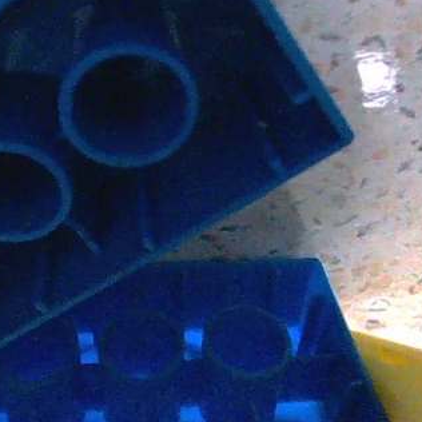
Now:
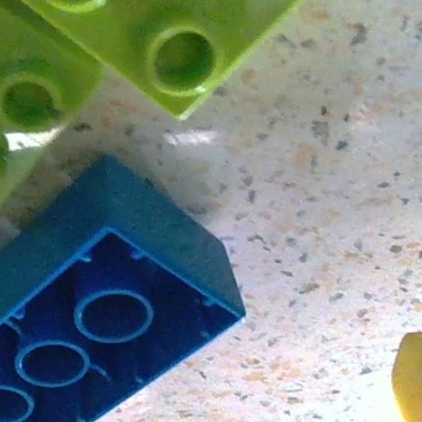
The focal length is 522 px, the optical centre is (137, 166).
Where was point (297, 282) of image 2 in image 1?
[419, 129]
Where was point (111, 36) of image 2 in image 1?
out of view
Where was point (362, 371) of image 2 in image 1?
out of view
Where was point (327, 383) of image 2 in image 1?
out of view
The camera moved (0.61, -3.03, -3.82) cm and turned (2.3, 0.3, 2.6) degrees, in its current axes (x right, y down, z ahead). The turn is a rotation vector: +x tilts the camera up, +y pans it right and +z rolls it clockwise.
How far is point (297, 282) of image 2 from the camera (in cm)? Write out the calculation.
Same point in image 1: (419, 129)
Lens distortion: small
Without the rotation = (419, 129) rotated by (-2.3, -0.3, -2.6) degrees = (413, 137)
Shift in y = 137 - 282 = -145 px
Pixels from centre = 137 - 166 = -29 px
Depth = (focal length * move down - pixels from centre * move ahead) / shift = (522 * (-3.03) - (-29) * (-3.82)) / (-145) = (-1581.66 - 110.78) / (-145) = -1692.44 / (-145) = 11.7 cm
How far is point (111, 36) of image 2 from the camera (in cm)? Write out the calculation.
Same point in image 1: out of view, so can't triangulate
Depth ~ 6.2 cm
